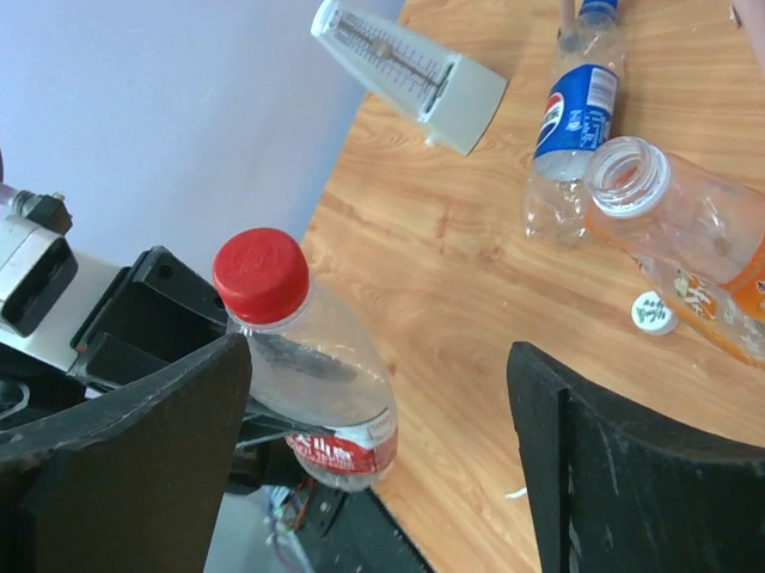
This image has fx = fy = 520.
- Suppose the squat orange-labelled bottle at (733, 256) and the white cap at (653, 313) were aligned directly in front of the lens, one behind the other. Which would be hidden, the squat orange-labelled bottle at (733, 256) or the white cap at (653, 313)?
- the white cap
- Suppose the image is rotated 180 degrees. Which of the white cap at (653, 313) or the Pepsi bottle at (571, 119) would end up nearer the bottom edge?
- the Pepsi bottle
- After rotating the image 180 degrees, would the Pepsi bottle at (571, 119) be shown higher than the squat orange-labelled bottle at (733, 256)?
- no
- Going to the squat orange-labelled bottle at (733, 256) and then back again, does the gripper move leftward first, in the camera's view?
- no
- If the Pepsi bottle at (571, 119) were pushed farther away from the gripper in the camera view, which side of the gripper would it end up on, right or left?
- right
